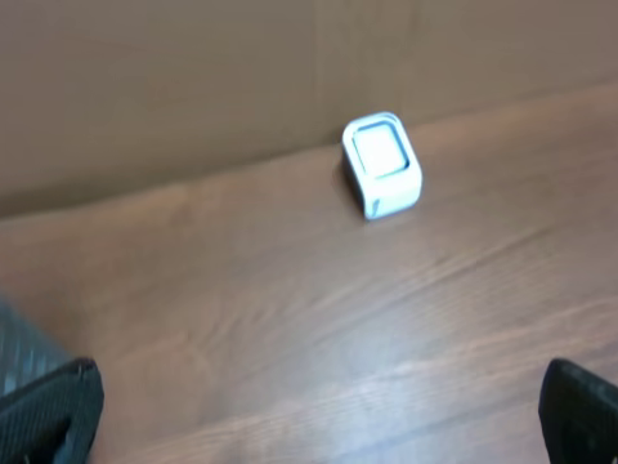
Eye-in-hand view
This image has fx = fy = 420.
> How far does the camera sit from the surface at (440, 302) (cm)? Round it. Leave out the unit.
56
> Let me know the depth of the surface at (175, 445). (Unit: cm) Round it. Leave out the unit.
48
> The surface at (255, 425) is how far from the camera (cm)? Round it. Leave out the unit.
49
